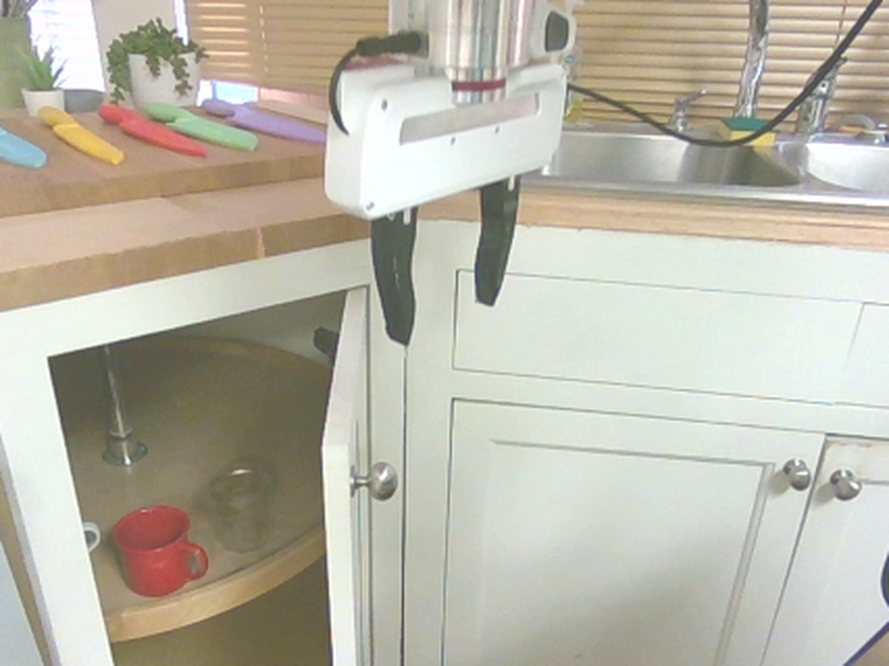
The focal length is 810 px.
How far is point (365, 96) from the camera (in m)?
0.436
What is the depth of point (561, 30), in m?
0.510
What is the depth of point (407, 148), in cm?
46.7
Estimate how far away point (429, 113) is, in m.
0.474
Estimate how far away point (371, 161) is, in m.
0.449
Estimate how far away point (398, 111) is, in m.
0.451
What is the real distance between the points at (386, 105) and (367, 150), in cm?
2.6
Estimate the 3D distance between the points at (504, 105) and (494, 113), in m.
0.011
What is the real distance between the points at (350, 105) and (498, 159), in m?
0.128
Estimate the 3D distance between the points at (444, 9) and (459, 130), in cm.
7.2
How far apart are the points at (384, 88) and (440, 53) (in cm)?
4.5
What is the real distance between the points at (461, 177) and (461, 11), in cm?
10.0
